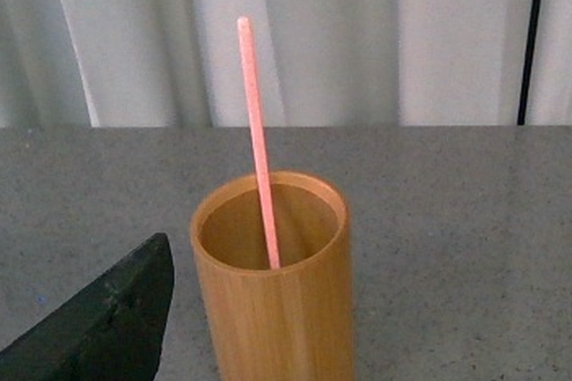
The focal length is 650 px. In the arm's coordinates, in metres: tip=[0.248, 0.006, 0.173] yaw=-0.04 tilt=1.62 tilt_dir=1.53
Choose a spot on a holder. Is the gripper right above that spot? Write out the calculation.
Holder: pixel (272, 303)
Going straight down, the gripper lands: below the image
Gap right in the image ≈ -0.061 m
Gap up in the image ≈ 0.153 m
Image right, in the arm's axes = (cos(yaw), sin(yaw)) = (cos(-0.04), sin(-0.04)) = (0.999, -0.040)
Image up, in the arm's axes = (-sin(yaw), cos(yaw)) = (0.040, 0.999)
Move = gap right × image right + gap up × image up = -0.061 × (0.999, -0.040) + 0.153 × (0.040, 0.999) = (-0.055, 0.155) m
New position = tip + move = (0.248, 0.006) + (-0.055, 0.155) = (0.193, 0.161) m
Length of the move = √((-0.055)² + 0.155²) = 0.164 m
Lined up (within 0.02 m)? 0.164 ≥ 0.02, so no
